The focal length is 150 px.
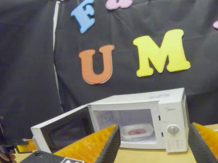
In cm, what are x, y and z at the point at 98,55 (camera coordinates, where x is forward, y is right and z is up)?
(108.9, -8.4, 21.9)

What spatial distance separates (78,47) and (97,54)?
0.669ft

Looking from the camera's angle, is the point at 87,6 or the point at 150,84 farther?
the point at 87,6

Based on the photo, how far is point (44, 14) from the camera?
127.3 centimetres

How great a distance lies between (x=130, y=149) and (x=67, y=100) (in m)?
0.737

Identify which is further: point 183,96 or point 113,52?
point 113,52

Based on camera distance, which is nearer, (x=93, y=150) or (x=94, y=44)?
(x=93, y=150)

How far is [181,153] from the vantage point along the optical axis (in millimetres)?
461

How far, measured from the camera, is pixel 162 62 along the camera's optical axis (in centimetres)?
87.1

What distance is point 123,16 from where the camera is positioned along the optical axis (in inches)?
39.28

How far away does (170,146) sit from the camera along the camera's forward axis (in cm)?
47.2

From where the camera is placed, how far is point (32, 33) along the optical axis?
123.9 centimetres

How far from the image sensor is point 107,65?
105.1 cm

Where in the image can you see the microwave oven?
[147, 117]

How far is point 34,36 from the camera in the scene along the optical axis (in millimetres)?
1250

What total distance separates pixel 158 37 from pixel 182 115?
0.642m

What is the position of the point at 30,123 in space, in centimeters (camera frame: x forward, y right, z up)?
(112.0, -71.4, -42.2)

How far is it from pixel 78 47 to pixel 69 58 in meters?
0.128
